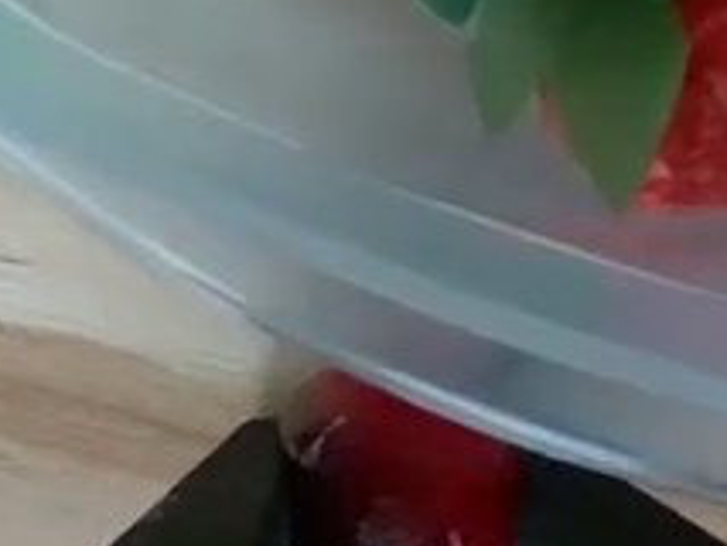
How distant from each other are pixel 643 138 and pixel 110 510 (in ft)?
0.208

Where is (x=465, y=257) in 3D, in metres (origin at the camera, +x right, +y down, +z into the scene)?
(0.009, -0.001, 0.102)

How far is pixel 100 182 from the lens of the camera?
0.329 ft

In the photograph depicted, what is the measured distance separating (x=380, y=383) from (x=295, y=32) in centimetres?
3.2

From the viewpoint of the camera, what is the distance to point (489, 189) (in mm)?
100

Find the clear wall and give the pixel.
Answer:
(237, 110)

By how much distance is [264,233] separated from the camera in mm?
101

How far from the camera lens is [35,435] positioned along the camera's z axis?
10.3cm

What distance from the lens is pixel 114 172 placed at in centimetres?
10.0

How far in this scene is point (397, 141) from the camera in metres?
0.099

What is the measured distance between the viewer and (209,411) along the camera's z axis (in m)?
0.103

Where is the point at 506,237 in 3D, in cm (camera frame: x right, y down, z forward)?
(1.3, -0.3, 10.1)

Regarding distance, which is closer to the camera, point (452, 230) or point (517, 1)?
point (517, 1)

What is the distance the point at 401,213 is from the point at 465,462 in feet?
0.075

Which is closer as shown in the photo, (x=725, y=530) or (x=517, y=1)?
(x=517, y=1)

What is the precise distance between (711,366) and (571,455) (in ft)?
0.052

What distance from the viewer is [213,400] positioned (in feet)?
0.338
